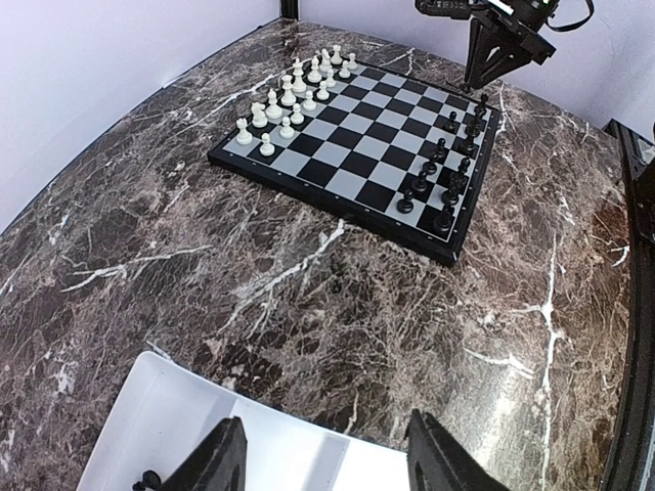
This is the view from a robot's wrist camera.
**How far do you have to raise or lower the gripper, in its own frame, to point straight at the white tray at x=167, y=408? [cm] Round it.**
Go 12 cm down.

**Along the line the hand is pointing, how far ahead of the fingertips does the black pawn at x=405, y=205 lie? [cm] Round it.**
About 25 cm.

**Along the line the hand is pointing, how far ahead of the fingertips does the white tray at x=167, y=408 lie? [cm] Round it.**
About 10 cm.

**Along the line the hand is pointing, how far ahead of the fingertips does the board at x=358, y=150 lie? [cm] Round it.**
About 31 cm.

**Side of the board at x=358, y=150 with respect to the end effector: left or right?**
Right, as far as I can tell.

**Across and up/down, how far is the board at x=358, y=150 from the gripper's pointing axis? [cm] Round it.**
It's 4 cm to the right and 3 cm up.

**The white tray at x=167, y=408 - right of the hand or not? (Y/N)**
N

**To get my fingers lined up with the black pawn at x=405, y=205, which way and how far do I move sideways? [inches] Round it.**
That's 3 in to the right.

